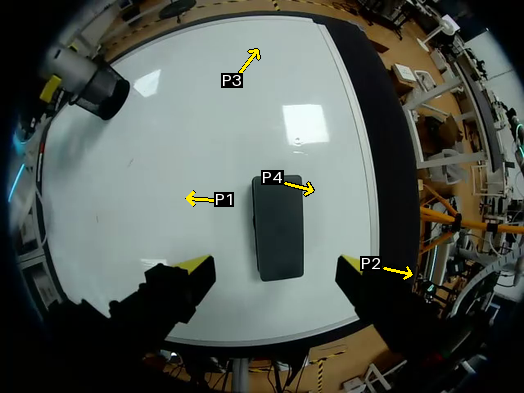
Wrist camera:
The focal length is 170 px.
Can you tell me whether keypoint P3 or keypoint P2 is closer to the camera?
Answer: keypoint P3
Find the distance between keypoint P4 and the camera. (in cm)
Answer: 20.8
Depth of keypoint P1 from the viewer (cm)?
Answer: 19.3
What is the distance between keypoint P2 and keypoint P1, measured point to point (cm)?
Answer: 41.9
